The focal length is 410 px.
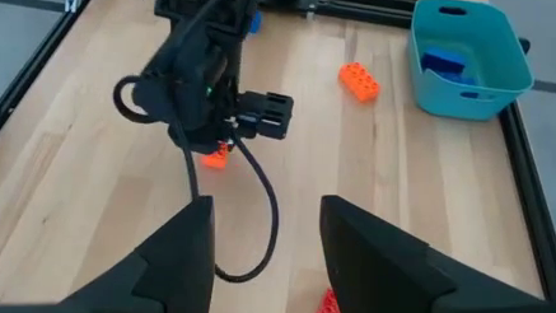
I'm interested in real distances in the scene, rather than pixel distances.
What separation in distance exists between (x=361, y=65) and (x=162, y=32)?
1.138ft

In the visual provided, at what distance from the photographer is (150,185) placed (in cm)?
52.6

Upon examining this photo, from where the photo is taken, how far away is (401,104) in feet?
2.172

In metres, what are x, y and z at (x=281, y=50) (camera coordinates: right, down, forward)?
(0.005, -0.181, 0.705)

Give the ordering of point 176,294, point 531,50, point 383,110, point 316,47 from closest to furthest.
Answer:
1. point 176,294
2. point 383,110
3. point 316,47
4. point 531,50

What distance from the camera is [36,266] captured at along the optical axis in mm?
446

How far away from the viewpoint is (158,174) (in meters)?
0.536

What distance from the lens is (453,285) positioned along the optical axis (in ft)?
0.216

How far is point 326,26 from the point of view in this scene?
2.484ft

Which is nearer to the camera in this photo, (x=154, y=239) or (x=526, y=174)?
(x=154, y=239)

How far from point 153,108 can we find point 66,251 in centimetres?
23.2

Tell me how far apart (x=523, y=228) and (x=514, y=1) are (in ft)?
7.547

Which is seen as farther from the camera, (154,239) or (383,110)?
(383,110)

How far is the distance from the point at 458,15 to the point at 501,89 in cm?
15.8

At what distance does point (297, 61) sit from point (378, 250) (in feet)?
2.094

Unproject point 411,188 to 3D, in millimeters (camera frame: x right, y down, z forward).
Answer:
(176, 43, 574)

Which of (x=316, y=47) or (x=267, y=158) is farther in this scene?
(x=316, y=47)

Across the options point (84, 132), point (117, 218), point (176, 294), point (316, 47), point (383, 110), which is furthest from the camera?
point (316, 47)

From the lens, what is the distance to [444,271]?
70mm

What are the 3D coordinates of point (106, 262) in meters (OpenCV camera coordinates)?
(-0.198, 0.123, 0.460)

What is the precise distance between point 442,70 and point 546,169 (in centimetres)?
128.6

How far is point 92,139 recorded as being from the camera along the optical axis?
1.818 feet

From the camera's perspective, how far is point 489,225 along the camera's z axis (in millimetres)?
557
